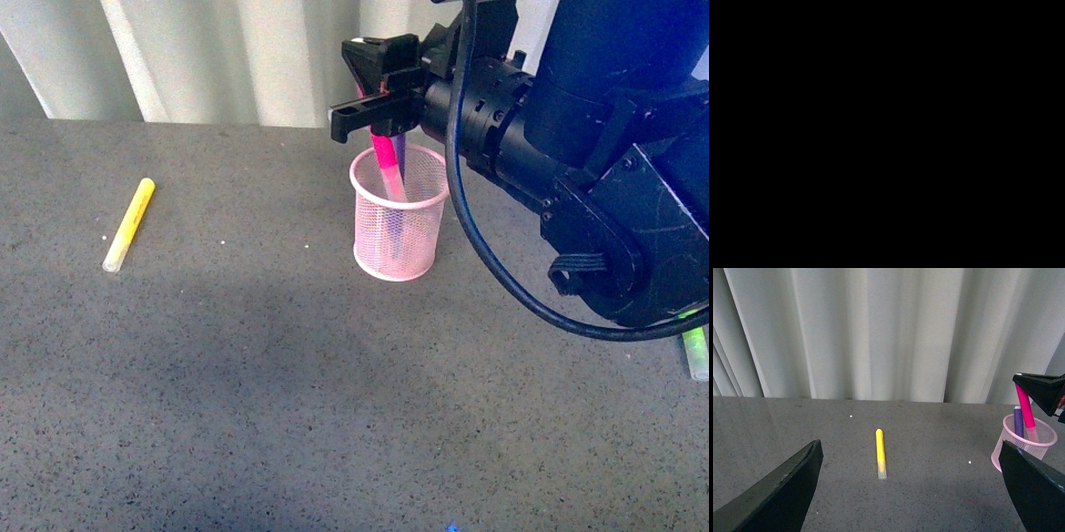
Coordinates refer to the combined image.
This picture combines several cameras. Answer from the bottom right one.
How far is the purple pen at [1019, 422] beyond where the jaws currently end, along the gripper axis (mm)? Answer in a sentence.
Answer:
Only counting the approach direction, the purple pen at [1019, 422] is forward of the fingertip plane by 259 mm.
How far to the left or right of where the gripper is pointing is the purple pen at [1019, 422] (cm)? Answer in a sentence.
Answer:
Seen from the wrist camera, the purple pen at [1019, 422] is offset from the fingertips by 23.8 cm right.
